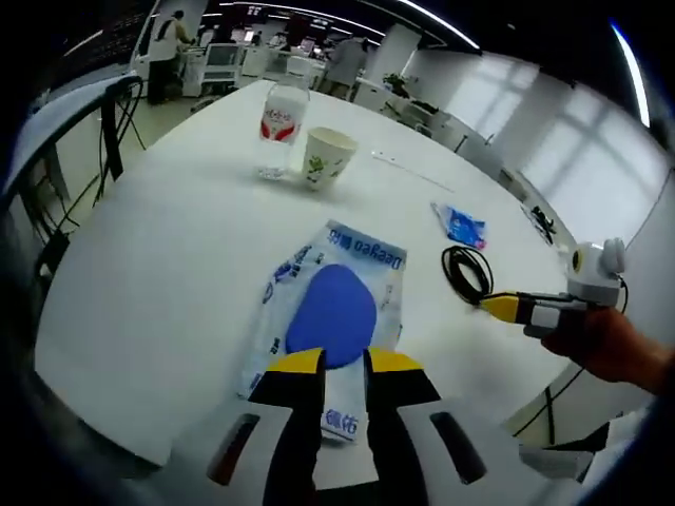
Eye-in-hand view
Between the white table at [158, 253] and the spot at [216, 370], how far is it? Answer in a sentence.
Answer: A string stretched from the spot at [216, 370] to the white table at [158, 253] would measure 13.2 cm.
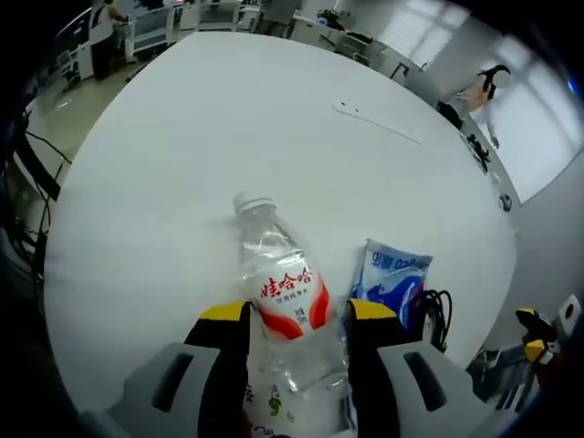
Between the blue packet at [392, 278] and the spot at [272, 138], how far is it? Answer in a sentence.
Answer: A string stretched from the spot at [272, 138] to the blue packet at [392, 278] would measure 22.1 cm.
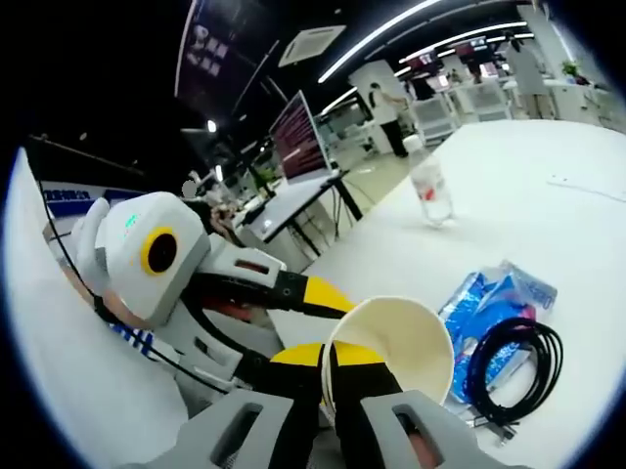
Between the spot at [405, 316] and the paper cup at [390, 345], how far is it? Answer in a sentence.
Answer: A string stretched from the paper cup at [390, 345] to the spot at [405, 316] would measure 2.8 cm.
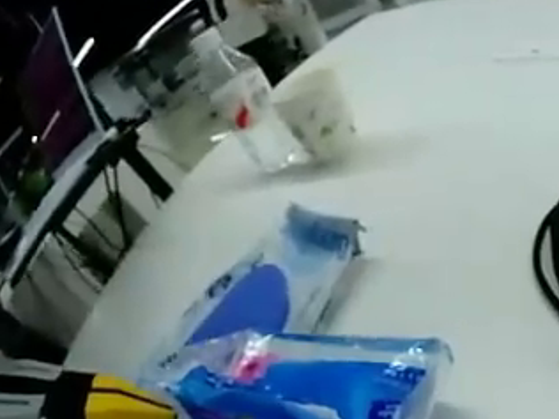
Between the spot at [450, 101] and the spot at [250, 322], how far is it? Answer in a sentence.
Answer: A string stretched from the spot at [250, 322] to the spot at [450, 101] would measure 29.2 cm.
